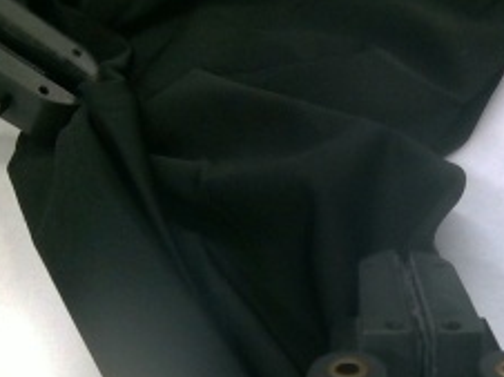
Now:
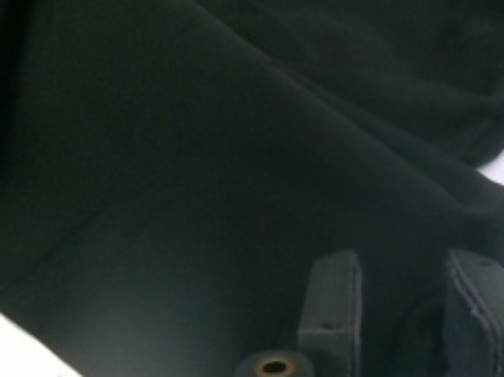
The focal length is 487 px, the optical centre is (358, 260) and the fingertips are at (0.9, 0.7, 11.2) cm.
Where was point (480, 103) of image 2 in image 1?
[447, 98]
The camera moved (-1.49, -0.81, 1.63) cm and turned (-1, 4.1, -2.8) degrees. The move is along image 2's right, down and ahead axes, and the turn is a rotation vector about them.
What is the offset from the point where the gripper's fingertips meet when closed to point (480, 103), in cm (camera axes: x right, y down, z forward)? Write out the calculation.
In image 1: (447, 98)
Lens distortion: small
With the camera's turn undone = (447, 98) rotated by (1, -4.1, 2.8) degrees = (420, 94)
Disparity in x = 420 - 480 = -60 px
Pixels from centre = 420 - 358 = 62 px
Depth = (focal length · move right - pixels from centre · move ahead) / disparity = (487 · (-1.49) - 62 · 1.63) / (-60) = (-725.63 - 101.06) / (-60) = -826.69 / (-60) = 13.8 cm
Right of the camera = (x - centre x) · depth / focal length = (480 - 358) · 13.8 / 487 = 3.5 cm
Down from the camera = (y - centre y) · depth / focal length = (103 - 260) · 13.8 / 487 = -4.4 cm
From the fingertips = (right, down, depth) - fingertips = (3.5, -4.4, 13.8) - (0.9, 0.7, 11.2) = (2.6, -5.1, 2.6) cm
Would closing now pinch that exact spot? no
